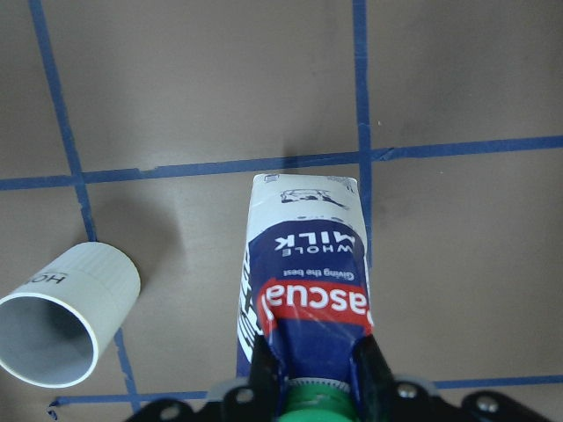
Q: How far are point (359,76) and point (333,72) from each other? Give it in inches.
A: Estimated: 0.8 in.
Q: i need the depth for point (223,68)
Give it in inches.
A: It's about 12.3 in away.
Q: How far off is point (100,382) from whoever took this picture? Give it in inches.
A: 16.5 in or so.
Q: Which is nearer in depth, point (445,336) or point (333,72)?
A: Pretty sure it's point (333,72).
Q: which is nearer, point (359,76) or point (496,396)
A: Point (496,396) is closer.
